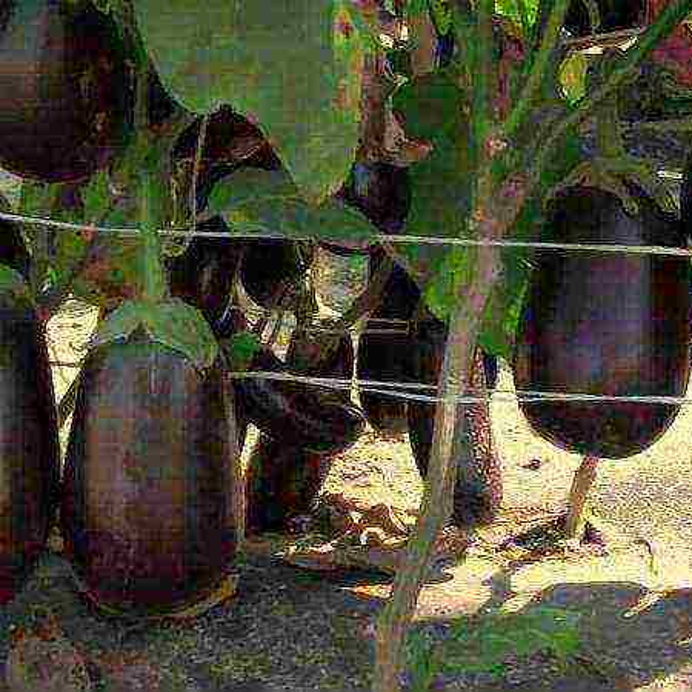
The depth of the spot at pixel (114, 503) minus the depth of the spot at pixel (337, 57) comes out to 170 millimetres.
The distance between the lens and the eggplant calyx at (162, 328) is 1066 millimetres.
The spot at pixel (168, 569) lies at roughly 1066 millimetres from the camera.
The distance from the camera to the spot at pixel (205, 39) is 911 millimetres.
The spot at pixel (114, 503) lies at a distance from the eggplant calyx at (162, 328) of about 96 millimetres.
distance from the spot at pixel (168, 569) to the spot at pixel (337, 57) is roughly 325 millimetres
